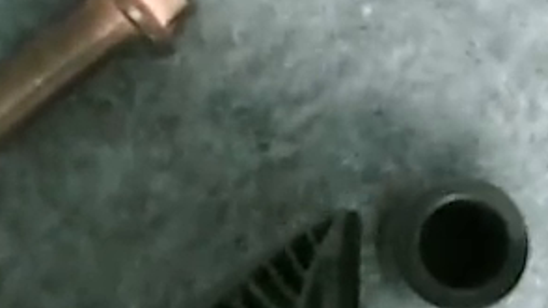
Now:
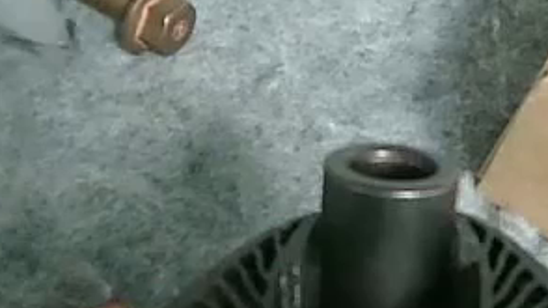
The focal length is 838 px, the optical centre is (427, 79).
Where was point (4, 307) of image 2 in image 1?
out of view
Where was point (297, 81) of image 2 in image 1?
out of view
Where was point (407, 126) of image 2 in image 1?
out of view
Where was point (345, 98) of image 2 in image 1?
out of view
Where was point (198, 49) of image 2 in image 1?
out of view
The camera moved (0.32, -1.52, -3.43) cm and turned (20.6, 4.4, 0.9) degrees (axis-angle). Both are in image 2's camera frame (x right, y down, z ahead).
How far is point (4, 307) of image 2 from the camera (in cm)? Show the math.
In image 1: out of view, so can't triangulate
Depth ≈ 16.6 cm
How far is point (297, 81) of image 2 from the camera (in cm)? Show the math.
In image 1: out of view, so can't triangulate
Depth ≈ 20.8 cm
